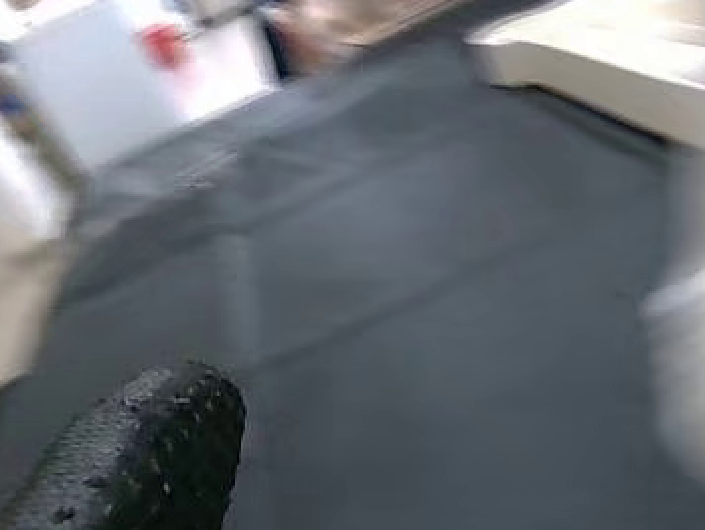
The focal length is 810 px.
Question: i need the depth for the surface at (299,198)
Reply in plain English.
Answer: Approximately 25.3 inches.

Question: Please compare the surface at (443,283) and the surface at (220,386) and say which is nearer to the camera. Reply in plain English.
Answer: Should be the surface at (220,386).

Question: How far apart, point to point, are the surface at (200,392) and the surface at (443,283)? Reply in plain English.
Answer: About 14.2 inches apart.

